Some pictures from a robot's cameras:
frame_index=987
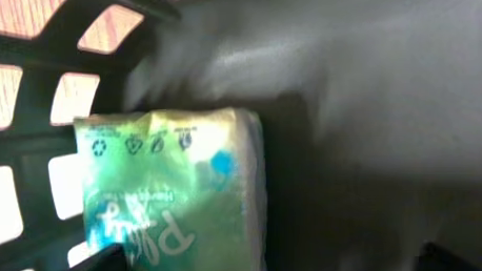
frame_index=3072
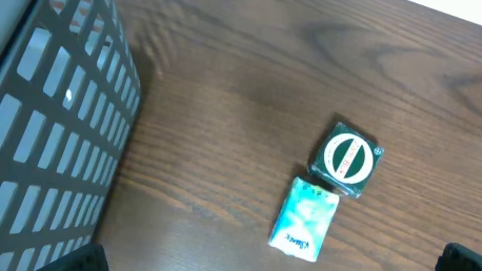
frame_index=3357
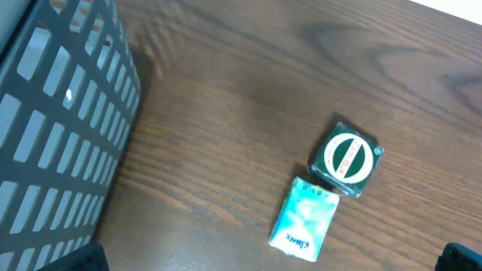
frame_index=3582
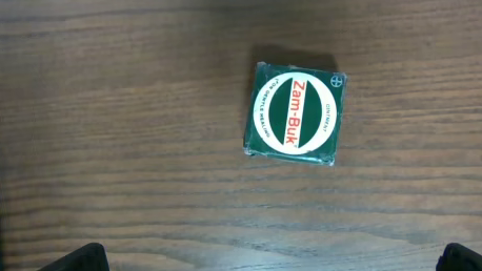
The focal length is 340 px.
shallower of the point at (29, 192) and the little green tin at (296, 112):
The little green tin at (296, 112)
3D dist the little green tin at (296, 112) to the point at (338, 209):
8.0 centimetres
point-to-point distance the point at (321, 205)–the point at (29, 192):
22.8 centimetres
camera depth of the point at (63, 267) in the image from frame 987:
10.6 centimetres
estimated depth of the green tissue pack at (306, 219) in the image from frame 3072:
34.4 centimetres
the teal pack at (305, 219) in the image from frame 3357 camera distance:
34.4 centimetres
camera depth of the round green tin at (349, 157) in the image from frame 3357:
36.8 centimetres
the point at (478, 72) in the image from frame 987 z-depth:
8.5 centimetres
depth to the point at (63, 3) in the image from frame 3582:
28.4 centimetres
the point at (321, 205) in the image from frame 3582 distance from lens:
24.8 centimetres
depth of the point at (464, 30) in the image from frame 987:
8.5 centimetres
